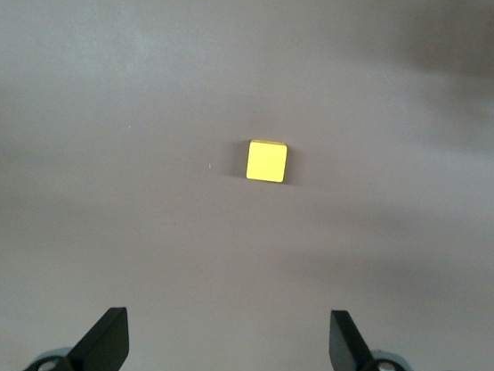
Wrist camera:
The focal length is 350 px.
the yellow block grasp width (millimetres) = 49
